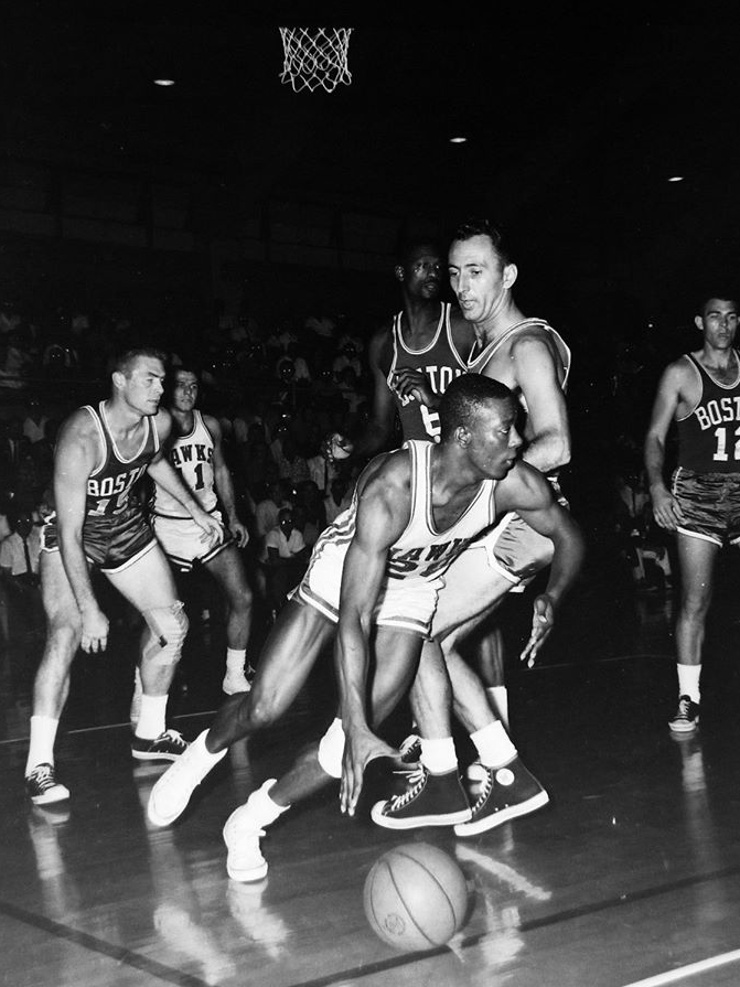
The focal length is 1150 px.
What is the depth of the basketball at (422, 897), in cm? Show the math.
Opposite edges: (416, 842), (416, 952)
True size ~ 28.8 cm
Size in the image = 952 - 842 = 110 px
Depth = focal length * true size / size in the image = 1150 * 28.8 / 110 = 301.1 cm
